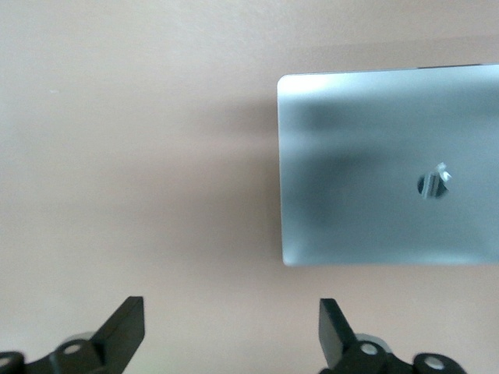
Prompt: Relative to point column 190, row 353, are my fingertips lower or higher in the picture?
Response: higher

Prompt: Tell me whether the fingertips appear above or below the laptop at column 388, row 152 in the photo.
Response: below

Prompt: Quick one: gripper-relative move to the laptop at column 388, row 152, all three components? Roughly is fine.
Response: 143 mm right, then 88 mm up, then 137 mm forward

